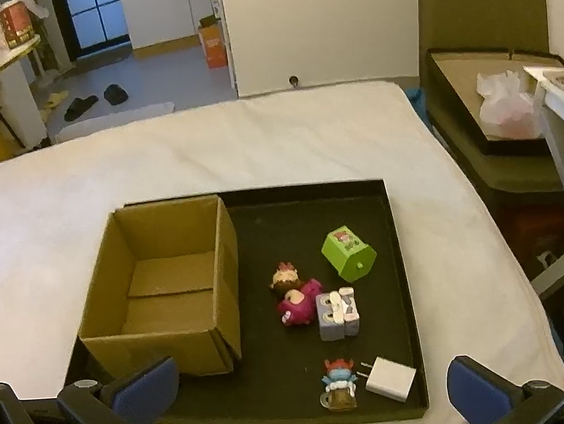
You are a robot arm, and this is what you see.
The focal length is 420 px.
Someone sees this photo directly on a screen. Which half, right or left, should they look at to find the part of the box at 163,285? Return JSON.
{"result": "left"}
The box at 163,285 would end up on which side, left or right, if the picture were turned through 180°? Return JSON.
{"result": "right"}
